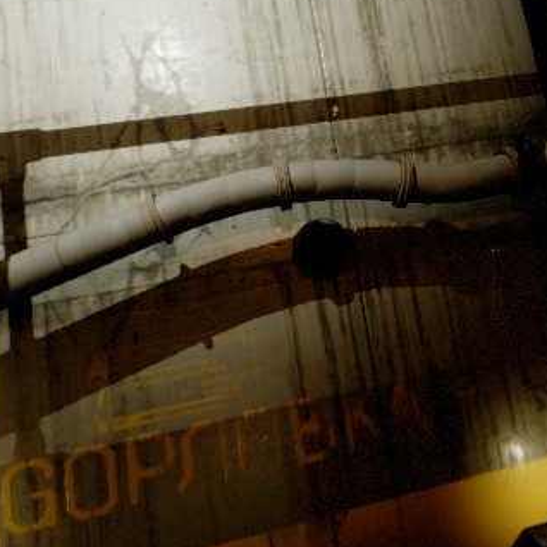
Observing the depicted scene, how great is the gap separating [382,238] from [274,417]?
8.91ft

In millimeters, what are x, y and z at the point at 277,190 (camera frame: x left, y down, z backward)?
(-84, -1011, -6479)

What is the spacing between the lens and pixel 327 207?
25.2 ft

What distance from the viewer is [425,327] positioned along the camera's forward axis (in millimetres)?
7654

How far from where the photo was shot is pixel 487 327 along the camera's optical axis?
25.1ft

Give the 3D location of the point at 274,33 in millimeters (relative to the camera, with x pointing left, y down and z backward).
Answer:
(-16, -3540, -7703)

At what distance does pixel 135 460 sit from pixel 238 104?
4722 mm

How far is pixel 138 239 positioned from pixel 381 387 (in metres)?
3.68

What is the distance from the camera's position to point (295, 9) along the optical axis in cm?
771

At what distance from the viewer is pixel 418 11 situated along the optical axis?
25.2ft

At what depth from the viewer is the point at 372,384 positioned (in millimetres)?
7657

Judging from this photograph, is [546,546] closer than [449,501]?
Yes

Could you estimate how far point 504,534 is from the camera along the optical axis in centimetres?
763

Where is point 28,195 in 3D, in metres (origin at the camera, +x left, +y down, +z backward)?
(3.10, -1.11, -7.72)

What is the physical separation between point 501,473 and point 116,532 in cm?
487

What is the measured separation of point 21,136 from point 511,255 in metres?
6.93

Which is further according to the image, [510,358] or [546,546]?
[510,358]

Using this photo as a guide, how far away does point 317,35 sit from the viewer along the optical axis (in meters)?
7.70

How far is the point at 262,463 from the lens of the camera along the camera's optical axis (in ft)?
25.2

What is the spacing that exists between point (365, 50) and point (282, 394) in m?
4.97
